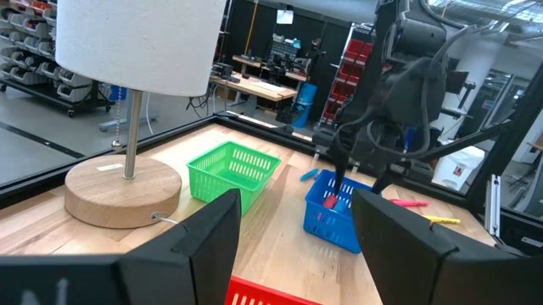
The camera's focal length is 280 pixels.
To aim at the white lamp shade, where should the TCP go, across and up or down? 14.2 cm to the left and 6.7 cm up
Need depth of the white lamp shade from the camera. roughly 26.1 cm
